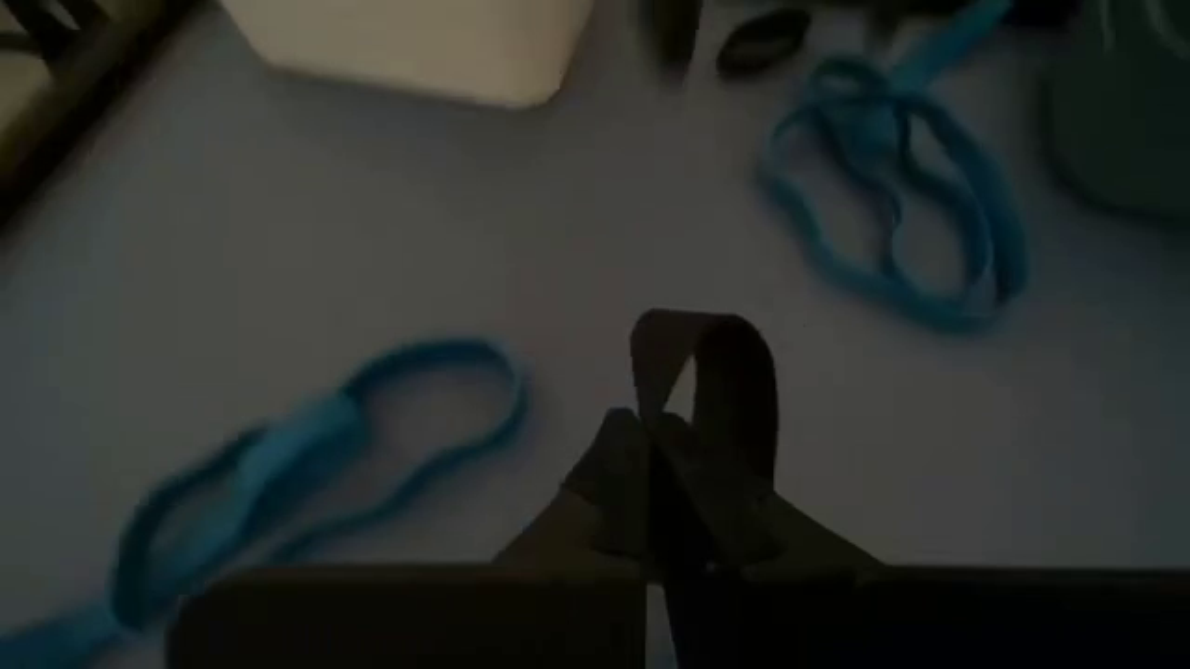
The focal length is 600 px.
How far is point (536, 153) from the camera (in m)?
0.305
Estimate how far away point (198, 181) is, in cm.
29.5
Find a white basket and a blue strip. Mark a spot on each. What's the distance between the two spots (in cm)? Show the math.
White basket: at (469, 49), depth ≈ 28.3 cm
Blue strip: at (861, 108), depth ≈ 28.6 cm
Offset in the image plane ≈ 18.9 cm
Depth offset = 28.6 - 28.3 = 0.3 cm
Total distance = sqrt(offset in the image plane^2 + depth offset^2) = sqrt(18.9^2 + 0.3^2) = 18.9 cm
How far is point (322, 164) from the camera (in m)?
0.300
